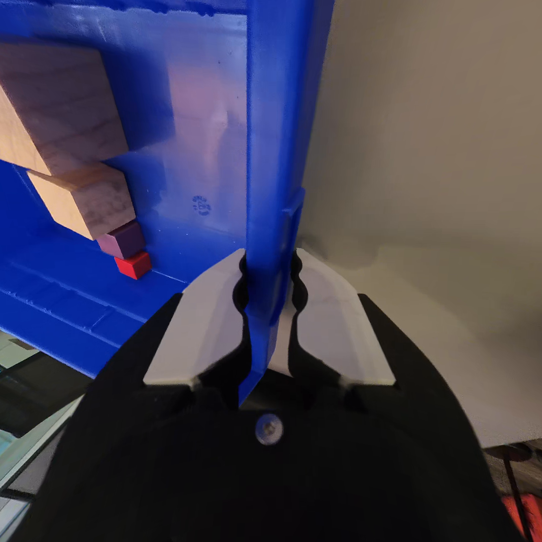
Operator: What's the depth of the surface at (532, 252) in this frame?
Robot: The surface at (532, 252) sits about 107 mm away.
Operator: What's the depth of the surface at (290, 123) in this frame?
Robot: The surface at (290, 123) sits about 69 mm away.
Operator: What's the depth of the surface at (41, 118) in this frame?
Robot: The surface at (41, 118) sits about 106 mm away.
Operator: What's the depth of the surface at (425, 373) in this frame?
Robot: The surface at (425, 373) sits about 64 mm away.
